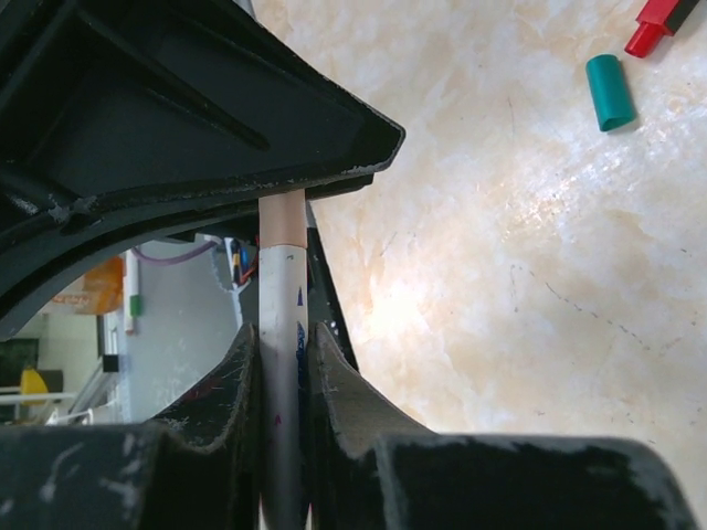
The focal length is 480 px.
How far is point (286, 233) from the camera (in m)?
0.12
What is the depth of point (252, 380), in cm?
9.6
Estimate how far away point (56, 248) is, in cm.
10.6
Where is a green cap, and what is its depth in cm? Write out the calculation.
Location: (616, 113)
Edges: (598, 55), (619, 126)
Size in the image = √((619 - 598)² + (126 - 55)²) = 74 px
True size ≈ 3.2 cm
Depth = focal length · true size / size in the image = 480 · 3.2 / 74 = 20.8 cm
